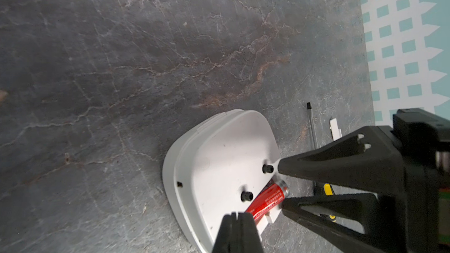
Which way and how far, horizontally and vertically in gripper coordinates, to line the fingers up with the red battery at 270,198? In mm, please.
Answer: right 31; down 59
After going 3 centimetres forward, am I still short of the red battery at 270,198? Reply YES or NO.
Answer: YES
